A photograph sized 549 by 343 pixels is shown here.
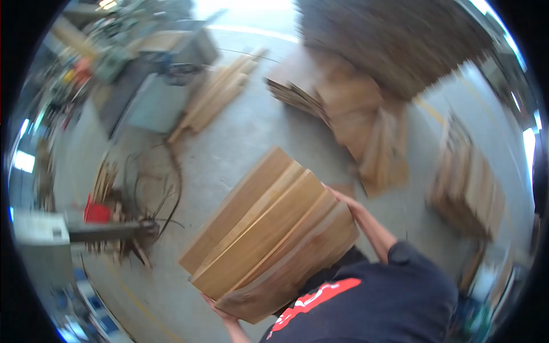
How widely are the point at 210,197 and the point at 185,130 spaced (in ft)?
2.357

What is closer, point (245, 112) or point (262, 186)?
point (262, 186)

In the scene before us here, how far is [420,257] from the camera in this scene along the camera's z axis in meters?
0.204

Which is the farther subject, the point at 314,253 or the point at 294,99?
the point at 294,99

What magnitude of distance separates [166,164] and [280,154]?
150.8 cm

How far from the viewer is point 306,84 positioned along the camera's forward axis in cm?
104.7

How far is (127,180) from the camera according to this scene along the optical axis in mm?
1499

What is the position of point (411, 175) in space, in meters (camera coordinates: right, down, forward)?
(1.129, 0.014, 1.164)

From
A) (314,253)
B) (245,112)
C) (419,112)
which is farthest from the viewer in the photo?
(245,112)

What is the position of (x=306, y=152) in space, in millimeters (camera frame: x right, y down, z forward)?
(245, -184, 1497)

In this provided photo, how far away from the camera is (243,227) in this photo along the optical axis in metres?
0.457

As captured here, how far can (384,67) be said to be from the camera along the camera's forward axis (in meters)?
0.936

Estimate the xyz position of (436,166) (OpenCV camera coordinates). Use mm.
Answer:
(1404, -64, 1073)

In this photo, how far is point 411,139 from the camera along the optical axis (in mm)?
1091

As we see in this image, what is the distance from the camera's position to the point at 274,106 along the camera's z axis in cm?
148.9

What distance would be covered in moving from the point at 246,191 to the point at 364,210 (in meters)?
0.349

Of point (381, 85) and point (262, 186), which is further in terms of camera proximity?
point (381, 85)

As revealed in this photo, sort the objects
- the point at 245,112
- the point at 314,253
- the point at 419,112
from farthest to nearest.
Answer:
the point at 245,112 → the point at 419,112 → the point at 314,253

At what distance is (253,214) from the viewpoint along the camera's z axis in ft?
1.530

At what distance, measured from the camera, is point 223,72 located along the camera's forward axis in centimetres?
150.8

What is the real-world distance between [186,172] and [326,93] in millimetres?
1357

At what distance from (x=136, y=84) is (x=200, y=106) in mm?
842

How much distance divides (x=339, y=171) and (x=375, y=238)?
3.634ft
